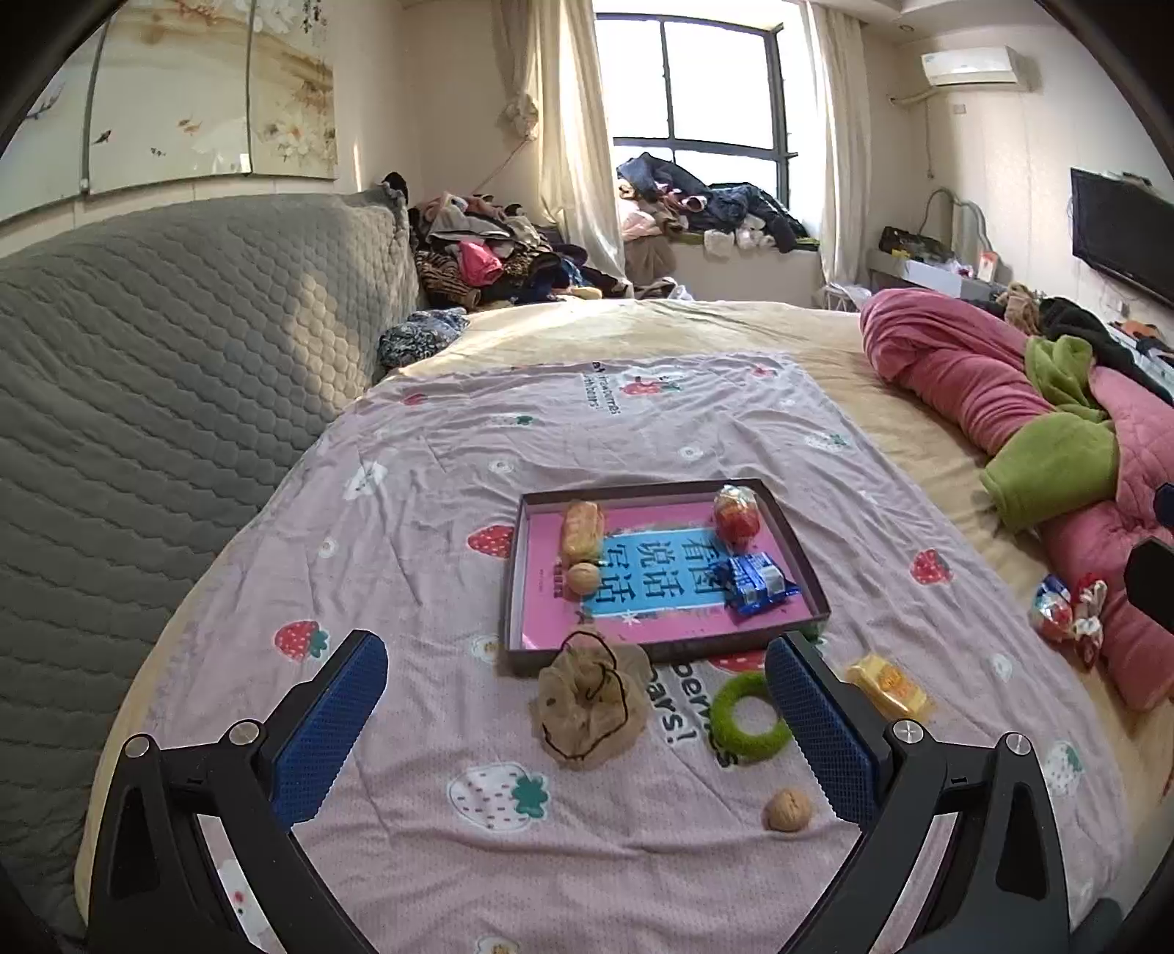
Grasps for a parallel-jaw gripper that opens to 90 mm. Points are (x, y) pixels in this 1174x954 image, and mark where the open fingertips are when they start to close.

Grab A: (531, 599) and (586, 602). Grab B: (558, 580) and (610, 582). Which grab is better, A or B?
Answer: B

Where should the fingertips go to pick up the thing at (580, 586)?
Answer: [[553, 583], [615, 584]]

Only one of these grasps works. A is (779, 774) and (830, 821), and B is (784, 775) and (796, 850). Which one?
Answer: B

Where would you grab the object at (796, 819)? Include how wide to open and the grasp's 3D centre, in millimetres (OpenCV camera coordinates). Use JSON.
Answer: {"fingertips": [[762, 789], [812, 838]], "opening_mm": 58, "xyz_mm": [148, 222, 242]}

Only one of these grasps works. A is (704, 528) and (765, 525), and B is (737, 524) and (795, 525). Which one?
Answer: A

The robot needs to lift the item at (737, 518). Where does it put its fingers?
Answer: [[696, 523], [769, 520]]

